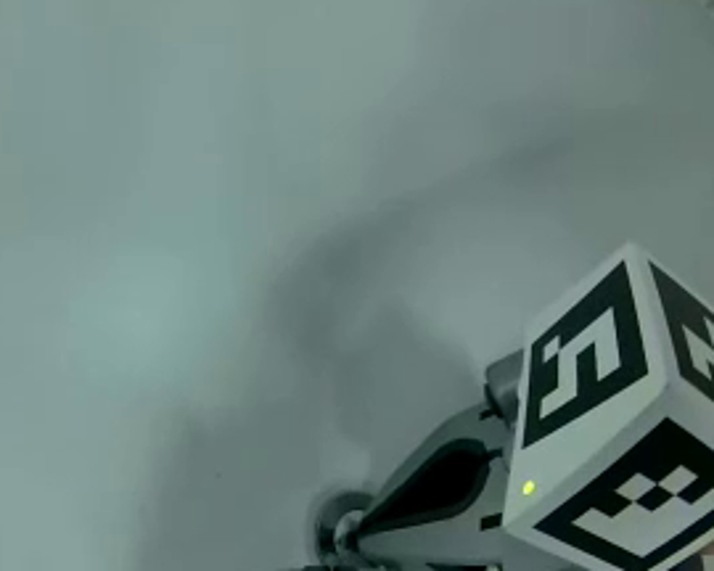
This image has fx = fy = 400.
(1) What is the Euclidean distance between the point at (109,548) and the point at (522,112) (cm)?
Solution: About 37.1cm.
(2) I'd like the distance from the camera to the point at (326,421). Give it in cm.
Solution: About 23.1cm.
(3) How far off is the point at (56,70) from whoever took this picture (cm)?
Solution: About 17.4cm.
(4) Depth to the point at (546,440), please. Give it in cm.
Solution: About 10.3cm.
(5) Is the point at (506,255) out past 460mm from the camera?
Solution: No.
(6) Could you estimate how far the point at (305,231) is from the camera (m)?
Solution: About 0.240m.
